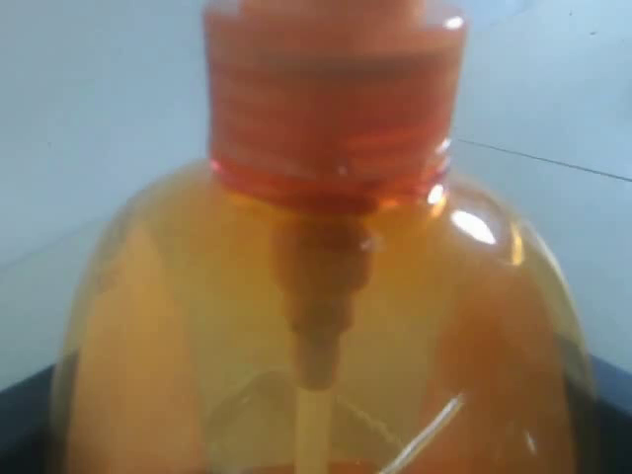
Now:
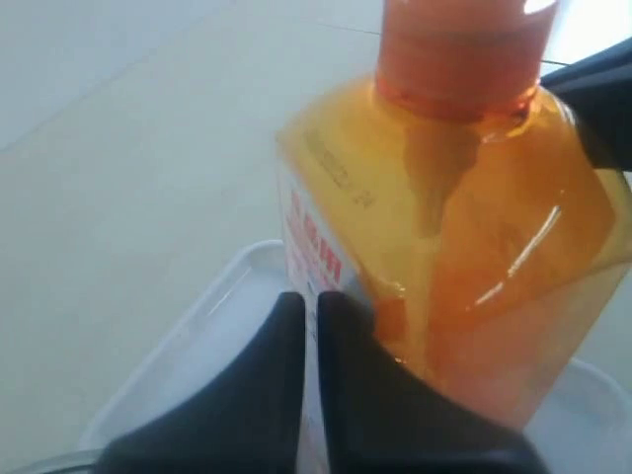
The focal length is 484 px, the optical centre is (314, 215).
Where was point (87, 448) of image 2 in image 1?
out of view
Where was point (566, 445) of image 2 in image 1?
out of view
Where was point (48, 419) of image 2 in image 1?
out of view
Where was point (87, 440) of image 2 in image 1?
out of view
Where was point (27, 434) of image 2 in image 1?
out of view
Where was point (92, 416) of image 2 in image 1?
out of view
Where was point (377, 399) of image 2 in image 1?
on the gripper
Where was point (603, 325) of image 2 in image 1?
out of view
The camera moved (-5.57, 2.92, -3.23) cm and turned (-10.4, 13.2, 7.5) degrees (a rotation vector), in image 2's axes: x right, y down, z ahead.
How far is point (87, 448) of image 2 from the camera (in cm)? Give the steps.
Match in image 1: out of view, so can't triangulate
Depth by eye ≈ 27.5 cm
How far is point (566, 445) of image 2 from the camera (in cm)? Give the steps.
Match in image 1: out of view, so can't triangulate
Depth by eye ≈ 26.0 cm
